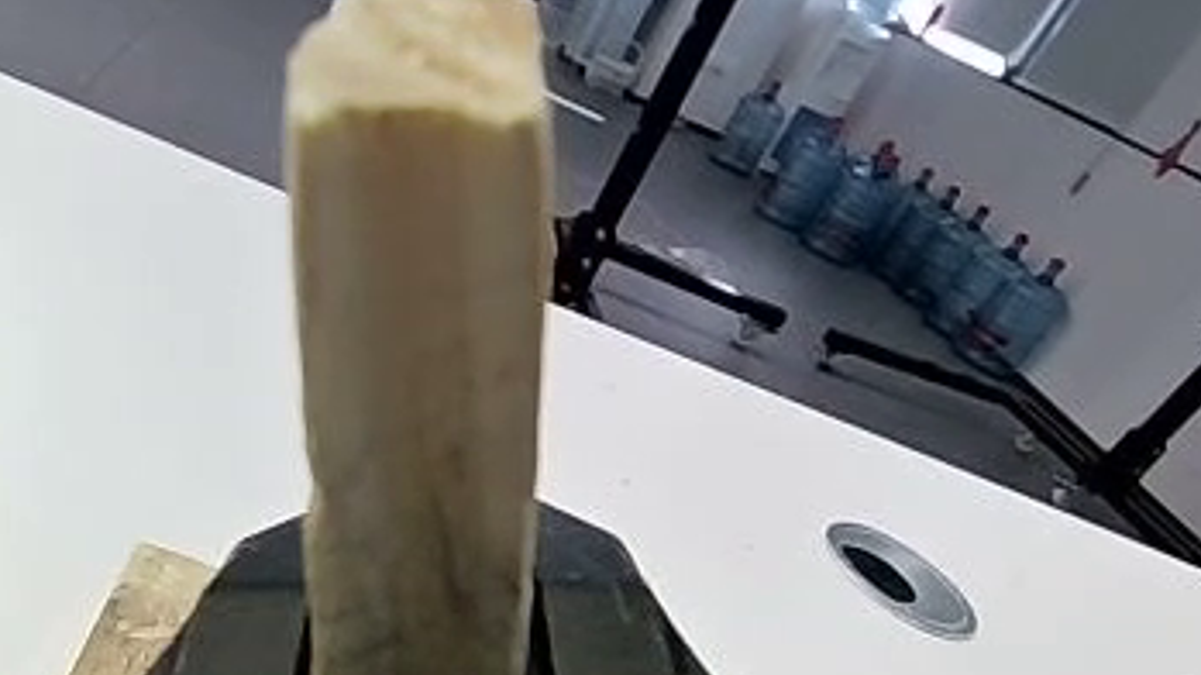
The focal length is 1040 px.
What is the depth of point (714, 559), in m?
0.332
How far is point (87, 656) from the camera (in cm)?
17.8
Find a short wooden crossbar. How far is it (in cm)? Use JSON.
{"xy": [414, 335], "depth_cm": 5.7}
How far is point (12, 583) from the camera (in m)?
0.206
